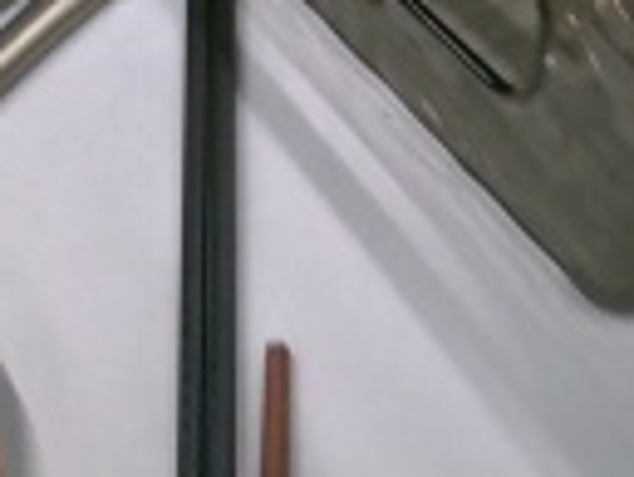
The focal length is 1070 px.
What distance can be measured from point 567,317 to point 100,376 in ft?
0.299

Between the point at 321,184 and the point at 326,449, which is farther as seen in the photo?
the point at 321,184

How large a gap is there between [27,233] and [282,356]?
63 mm

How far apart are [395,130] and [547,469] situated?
3.24 inches

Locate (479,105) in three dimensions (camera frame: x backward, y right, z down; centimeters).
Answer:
(-21.7, 3.2, -2.6)

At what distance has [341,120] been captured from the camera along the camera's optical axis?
243 millimetres

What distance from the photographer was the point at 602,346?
0.210 m

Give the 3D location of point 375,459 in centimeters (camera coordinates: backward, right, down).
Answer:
(-19.7, 1.0, 4.0)

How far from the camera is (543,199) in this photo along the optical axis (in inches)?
8.42

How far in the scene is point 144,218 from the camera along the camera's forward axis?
0.228 meters

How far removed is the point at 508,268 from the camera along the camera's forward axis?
0.221 meters

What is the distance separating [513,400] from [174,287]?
2.74 inches

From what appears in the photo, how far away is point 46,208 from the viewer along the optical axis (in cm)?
22.9

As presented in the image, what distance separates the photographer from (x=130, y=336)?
21.1 cm

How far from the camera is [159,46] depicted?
258 mm

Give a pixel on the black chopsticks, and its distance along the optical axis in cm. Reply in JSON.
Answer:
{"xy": [208, 361], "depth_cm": 20.5}

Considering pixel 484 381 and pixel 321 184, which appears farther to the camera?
pixel 321 184
